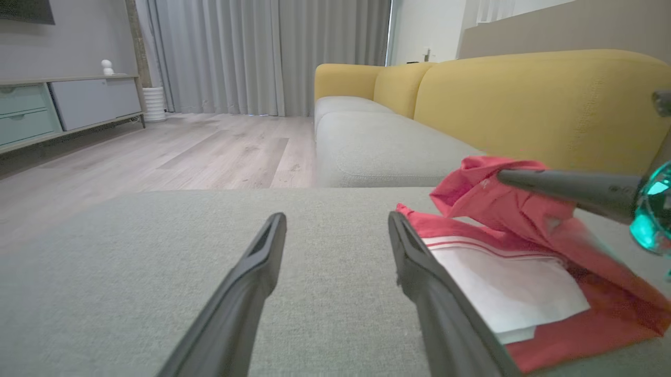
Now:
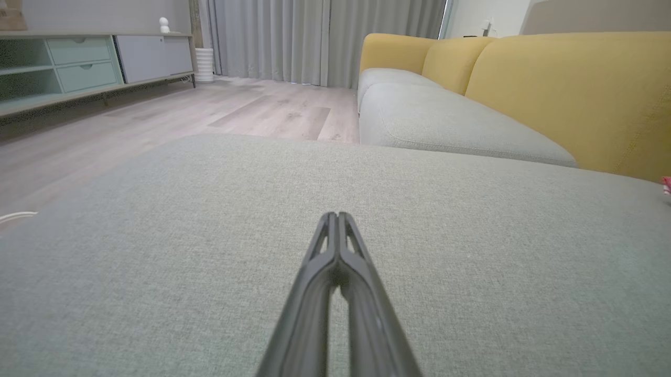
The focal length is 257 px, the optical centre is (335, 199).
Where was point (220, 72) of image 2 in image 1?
[173, 109]
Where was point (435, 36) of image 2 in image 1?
[382, 62]
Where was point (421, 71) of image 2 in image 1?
[373, 97]
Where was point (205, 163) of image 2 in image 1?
[112, 241]
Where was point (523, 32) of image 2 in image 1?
[459, 56]
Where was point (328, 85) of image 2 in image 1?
[286, 114]
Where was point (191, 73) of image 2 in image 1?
[139, 113]
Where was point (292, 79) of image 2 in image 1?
[249, 112]
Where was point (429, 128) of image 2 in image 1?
[377, 160]
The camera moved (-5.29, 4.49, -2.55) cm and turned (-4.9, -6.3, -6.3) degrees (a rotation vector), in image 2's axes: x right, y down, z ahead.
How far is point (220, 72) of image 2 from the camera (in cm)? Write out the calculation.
In image 1: (173, 109)
Lens distortion: small
Without the rotation = (173, 109) rotated by (4.9, 6.3, 6.3) degrees = (217, 74)
Shift in x = 217 - 220 = -3 px, too small to triangulate
Depth by eye ≈ 344.9 cm
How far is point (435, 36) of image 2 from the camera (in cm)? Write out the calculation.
In image 1: (382, 62)
Lens distortion: small
Without the rotation = (382, 62) rotated by (4.9, 6.3, 6.3) degrees = (433, 36)
Shift in x = 433 - 435 = -2 px, too small to triangulate
Depth by eye ≈ 310.8 cm
